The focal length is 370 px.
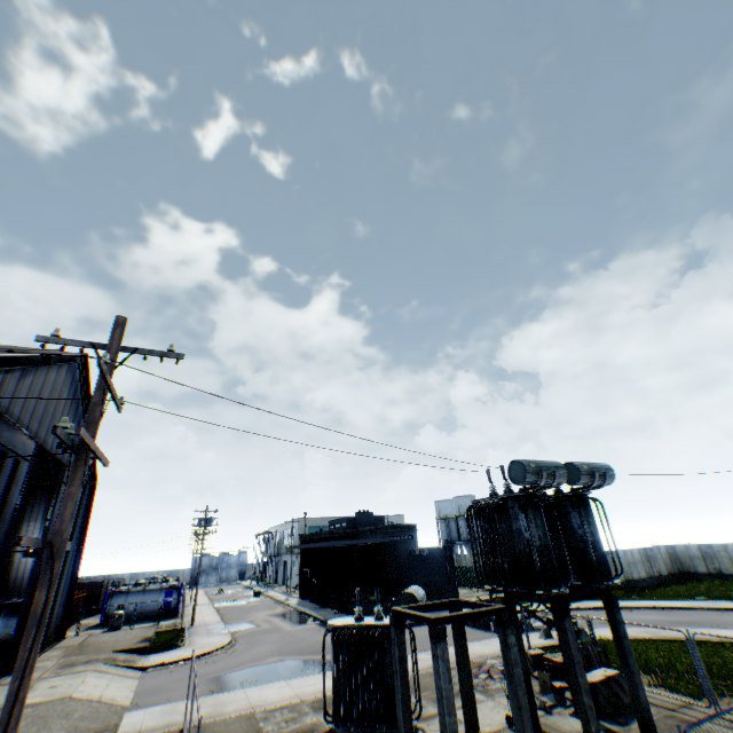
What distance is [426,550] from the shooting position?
36.9 m

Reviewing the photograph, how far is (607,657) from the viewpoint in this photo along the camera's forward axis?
47.2ft

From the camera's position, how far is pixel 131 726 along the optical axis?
43.4ft

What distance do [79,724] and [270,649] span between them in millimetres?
12213

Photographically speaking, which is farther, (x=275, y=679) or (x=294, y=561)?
(x=294, y=561)

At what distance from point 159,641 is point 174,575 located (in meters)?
61.8

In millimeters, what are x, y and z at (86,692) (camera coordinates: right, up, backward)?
(-12141, -14128, -15891)

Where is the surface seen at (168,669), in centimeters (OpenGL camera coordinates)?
(-1106, -1696, -2052)

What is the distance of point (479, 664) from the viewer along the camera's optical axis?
56.7 feet

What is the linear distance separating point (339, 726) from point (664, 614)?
26.6 metres

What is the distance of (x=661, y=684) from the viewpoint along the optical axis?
13.9m

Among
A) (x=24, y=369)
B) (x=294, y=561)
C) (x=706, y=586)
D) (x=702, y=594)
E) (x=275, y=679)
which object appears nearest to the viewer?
(x=24, y=369)

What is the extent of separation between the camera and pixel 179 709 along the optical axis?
1445cm

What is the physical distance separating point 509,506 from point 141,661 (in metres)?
23.9

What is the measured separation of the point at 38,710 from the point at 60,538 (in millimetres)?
15697

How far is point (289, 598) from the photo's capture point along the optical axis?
45938 mm

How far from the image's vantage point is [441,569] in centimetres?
3716

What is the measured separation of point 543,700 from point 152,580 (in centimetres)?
5164

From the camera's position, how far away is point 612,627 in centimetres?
1134

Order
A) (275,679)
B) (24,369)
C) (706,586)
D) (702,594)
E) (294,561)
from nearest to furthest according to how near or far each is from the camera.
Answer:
(24,369)
(275,679)
(702,594)
(706,586)
(294,561)

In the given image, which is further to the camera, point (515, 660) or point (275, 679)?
point (275, 679)

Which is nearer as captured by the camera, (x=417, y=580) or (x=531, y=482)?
(x=531, y=482)

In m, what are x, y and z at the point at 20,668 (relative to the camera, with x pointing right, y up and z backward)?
(-4.40, -3.83, -4.66)
